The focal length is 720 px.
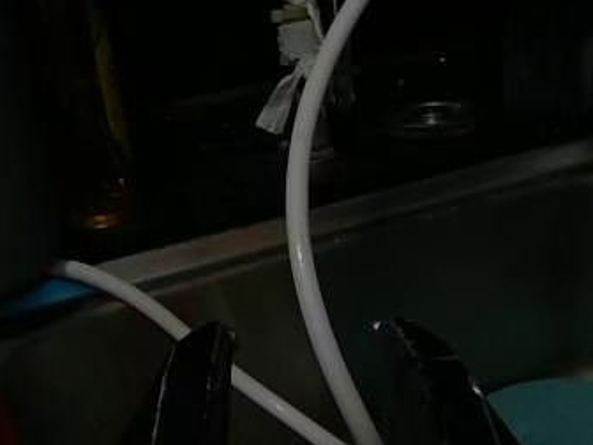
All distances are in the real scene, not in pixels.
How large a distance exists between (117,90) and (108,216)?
0.251ft

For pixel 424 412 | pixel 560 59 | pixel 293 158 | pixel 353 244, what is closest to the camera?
pixel 424 412

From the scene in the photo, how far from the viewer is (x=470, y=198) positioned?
0.507 metres

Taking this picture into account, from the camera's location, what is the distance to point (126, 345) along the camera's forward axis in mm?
431

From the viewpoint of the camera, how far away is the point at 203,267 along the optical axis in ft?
1.473

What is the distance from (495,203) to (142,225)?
237mm

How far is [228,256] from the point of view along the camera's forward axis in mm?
456

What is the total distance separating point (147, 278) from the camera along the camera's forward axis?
0.438 meters

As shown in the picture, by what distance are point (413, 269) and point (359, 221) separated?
5.1 cm

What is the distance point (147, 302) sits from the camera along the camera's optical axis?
427 mm

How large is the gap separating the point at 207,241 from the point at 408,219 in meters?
0.133

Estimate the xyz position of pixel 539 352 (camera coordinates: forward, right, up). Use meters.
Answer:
(0.567, 0.183, -0.099)

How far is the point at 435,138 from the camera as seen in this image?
0.548 meters

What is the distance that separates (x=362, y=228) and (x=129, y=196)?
0.493ft

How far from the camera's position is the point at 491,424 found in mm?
80

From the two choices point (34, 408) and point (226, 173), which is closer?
point (34, 408)

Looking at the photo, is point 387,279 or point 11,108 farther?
point 387,279

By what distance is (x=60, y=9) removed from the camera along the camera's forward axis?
409 millimetres

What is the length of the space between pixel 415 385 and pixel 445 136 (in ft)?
1.572

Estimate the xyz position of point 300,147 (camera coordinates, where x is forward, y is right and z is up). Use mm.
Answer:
(355, 1, 36)

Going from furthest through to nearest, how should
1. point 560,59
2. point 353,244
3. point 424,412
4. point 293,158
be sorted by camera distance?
1. point 560,59
2. point 353,244
3. point 293,158
4. point 424,412

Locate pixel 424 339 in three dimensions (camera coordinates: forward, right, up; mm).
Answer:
(94, 16, -15)

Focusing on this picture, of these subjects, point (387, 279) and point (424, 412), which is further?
point (387, 279)
